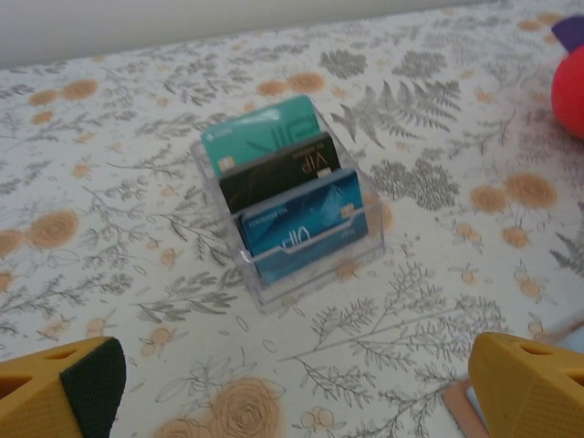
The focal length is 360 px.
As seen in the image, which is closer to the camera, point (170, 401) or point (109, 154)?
point (170, 401)

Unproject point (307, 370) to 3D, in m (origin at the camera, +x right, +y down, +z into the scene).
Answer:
(0.012, 0.097, 0.228)

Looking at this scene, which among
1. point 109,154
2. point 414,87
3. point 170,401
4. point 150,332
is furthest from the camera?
point 414,87

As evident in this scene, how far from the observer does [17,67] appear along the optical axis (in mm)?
452

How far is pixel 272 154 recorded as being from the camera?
25.7 cm

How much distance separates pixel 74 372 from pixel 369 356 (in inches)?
7.61

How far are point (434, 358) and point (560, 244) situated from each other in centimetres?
14.4

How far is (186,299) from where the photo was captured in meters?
0.259

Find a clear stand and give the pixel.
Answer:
(287, 196)

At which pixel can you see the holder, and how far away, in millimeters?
(315,265), 264 millimeters

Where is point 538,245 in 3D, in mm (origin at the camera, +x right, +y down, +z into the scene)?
(194, 20, 276)

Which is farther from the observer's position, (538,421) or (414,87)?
(414,87)

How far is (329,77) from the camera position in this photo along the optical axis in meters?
0.415

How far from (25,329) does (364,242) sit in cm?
25.2

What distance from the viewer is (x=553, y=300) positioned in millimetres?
249

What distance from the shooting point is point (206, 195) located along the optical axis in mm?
316

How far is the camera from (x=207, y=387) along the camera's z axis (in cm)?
22.4

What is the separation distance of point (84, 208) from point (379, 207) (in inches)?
10.02

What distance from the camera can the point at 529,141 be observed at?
0.343 meters
